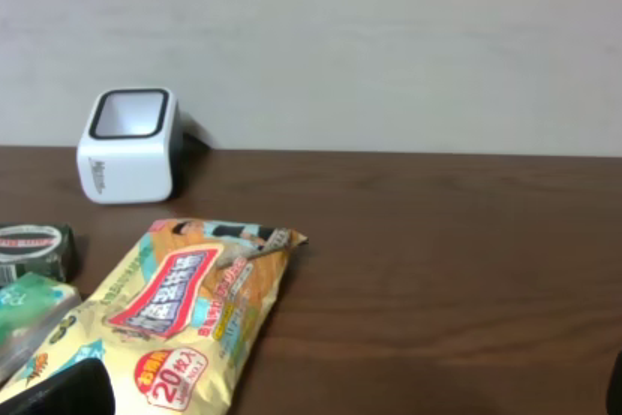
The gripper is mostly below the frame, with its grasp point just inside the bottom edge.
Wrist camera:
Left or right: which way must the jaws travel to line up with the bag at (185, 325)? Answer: left
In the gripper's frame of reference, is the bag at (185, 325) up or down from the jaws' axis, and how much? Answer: down by 4.0 inches
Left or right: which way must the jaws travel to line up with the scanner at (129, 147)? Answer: left
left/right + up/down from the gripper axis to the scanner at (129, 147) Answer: left by 8.4 inches, down by 2.1 inches
